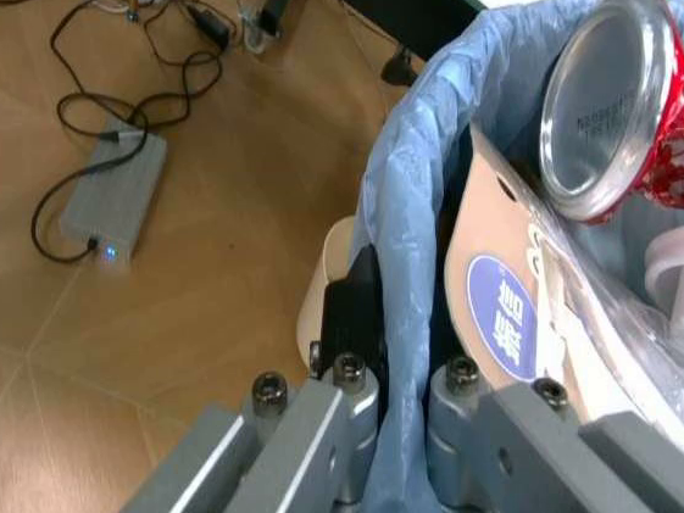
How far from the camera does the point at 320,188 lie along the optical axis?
1.200m

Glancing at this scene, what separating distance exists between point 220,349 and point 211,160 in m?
0.409

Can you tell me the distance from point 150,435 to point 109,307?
0.721 ft

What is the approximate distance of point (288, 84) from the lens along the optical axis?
1334mm

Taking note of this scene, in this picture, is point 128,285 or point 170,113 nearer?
point 128,285

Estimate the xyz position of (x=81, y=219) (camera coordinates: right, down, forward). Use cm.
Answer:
(-54.0, -5.6, 82.5)

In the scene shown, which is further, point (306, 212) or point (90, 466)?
point (306, 212)

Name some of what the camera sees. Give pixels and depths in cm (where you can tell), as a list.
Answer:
- trash bin (407, 221)
- grey power brick (116, 201): 87.1 cm

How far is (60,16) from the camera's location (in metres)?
1.057

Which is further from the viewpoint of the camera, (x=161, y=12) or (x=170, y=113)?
(x=161, y=12)

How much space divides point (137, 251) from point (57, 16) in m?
0.570

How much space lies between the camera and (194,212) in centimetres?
98.6

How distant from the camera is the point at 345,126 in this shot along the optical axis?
137.0cm

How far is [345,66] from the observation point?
1515mm

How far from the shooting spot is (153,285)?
869mm

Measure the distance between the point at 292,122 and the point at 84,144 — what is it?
56.6 centimetres

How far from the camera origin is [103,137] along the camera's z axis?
920mm

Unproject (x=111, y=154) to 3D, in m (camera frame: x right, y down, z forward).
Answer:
(-0.525, -0.175, 0.910)
